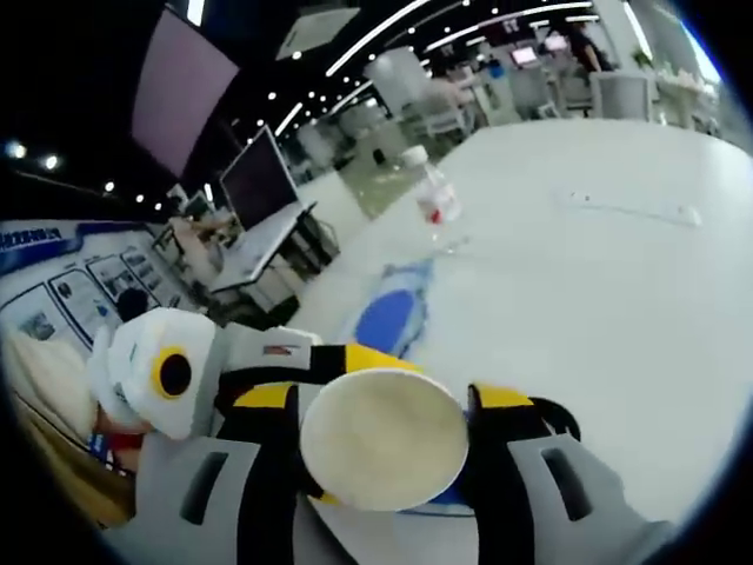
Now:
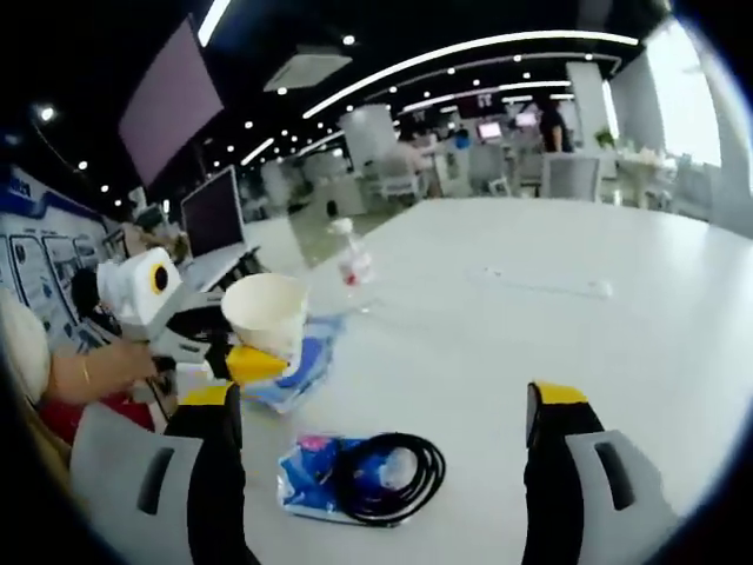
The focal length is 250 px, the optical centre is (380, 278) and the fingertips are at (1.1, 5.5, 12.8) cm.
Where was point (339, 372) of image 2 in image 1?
[437, 326]
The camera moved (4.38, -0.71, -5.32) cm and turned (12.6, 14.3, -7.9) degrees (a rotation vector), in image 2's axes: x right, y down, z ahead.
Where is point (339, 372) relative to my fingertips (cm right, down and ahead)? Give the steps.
In image 1: (437, 326)
Lens distortion: too large to triangulate
Depth ≈ 34.2 cm
Right of the camera ≈ -6.0 cm
Down from the camera ≈ 13.7 cm
From the fingertips = (right, down, depth) − fingertips = (-6.0, 13.7, 34.2) − (1.1, 5.5, 12.8) = (-7.1, 8.2, 21.4) cm
Is that point where the fingertips would close? no
